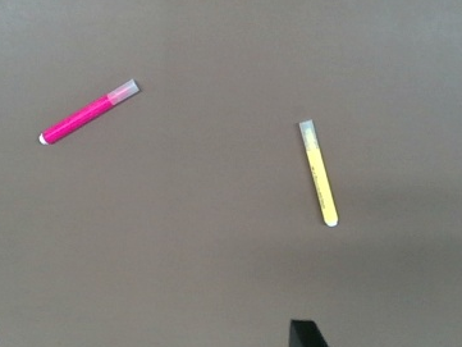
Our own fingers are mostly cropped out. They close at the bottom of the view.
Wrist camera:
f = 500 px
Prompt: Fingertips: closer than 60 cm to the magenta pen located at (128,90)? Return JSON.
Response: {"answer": true}

